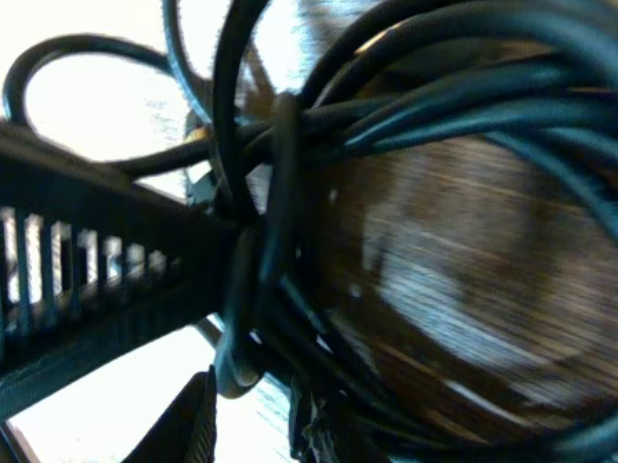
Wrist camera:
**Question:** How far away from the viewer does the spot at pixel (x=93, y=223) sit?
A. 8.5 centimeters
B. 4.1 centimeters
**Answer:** A

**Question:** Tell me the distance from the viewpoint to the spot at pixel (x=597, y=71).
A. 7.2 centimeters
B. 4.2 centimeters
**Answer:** A

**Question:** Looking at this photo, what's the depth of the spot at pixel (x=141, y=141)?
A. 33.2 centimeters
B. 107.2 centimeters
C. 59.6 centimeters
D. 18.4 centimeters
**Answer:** D

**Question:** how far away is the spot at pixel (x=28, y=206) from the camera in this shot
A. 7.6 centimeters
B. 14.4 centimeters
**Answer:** A

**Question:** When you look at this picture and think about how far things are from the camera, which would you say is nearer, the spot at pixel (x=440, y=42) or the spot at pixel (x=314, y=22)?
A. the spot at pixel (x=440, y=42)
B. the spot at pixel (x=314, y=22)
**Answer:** A

